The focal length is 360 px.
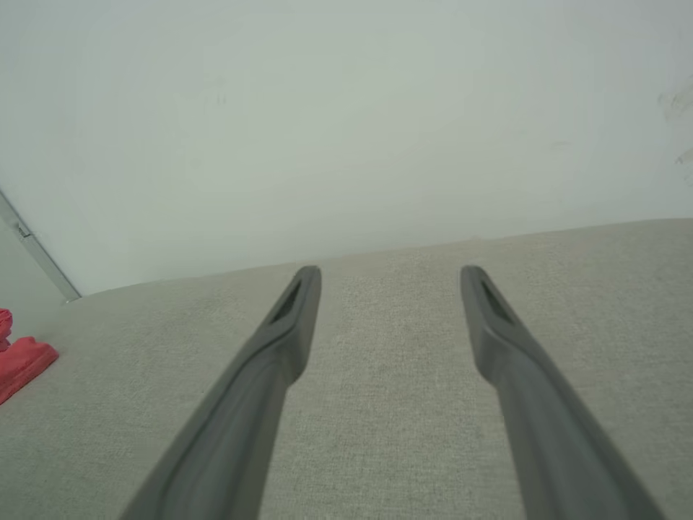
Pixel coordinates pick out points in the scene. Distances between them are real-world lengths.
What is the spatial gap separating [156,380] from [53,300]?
81.2cm

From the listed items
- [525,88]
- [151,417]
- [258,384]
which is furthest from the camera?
[525,88]

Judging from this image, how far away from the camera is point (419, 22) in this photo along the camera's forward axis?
49.5 cm

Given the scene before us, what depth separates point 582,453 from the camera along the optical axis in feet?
0.17

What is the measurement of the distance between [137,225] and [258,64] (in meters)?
0.48

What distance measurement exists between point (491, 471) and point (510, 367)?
18.4 centimetres

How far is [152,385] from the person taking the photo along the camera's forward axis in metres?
0.38

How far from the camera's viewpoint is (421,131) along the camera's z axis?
1.869 ft

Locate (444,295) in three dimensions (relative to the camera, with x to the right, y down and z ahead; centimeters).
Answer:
(10.4, 3.8, 36.5)

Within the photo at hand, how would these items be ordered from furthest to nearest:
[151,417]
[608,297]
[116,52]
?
[116,52] > [151,417] > [608,297]

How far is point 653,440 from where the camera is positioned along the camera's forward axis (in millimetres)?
194

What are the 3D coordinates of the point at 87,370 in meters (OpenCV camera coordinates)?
(-0.301, 0.129, 0.436)

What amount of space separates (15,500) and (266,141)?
1.828 feet

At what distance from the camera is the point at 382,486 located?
22.4cm

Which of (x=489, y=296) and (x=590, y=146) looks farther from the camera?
(x=590, y=146)

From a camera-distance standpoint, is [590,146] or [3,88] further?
[3,88]

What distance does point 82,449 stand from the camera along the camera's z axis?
12.97 inches

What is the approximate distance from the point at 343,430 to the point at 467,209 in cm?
47.2

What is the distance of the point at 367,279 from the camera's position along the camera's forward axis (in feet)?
1.44

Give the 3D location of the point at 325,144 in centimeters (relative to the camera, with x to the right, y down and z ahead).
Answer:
(-3.5, -20.4, 62.4)

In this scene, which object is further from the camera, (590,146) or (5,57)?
(5,57)

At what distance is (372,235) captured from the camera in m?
0.69

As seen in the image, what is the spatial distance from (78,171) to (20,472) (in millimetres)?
667
